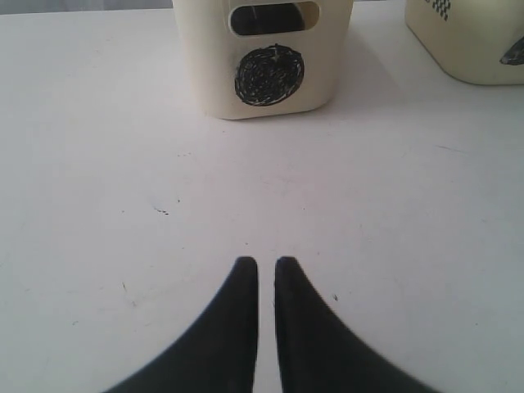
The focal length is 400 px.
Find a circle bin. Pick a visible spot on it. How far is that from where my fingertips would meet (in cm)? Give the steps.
Where the fingertips would meet: at (266, 285), depth ≈ 12.0 cm
Circle bin: at (327, 57), depth ≈ 37.7 cm
Forward = object depth − fingertip depth = 37.7 − 12.0 = 25.7 cm
Right of the fingertips ≈ 6.1 cm
Down from the fingertips ≈ -14.4 cm
Total distance = √(forward² + right² + down²) = √(25.7² + 6.1² + (-14.4)²) = 30.1 cm
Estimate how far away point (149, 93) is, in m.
0.46
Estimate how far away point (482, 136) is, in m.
0.40
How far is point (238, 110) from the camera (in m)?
0.40
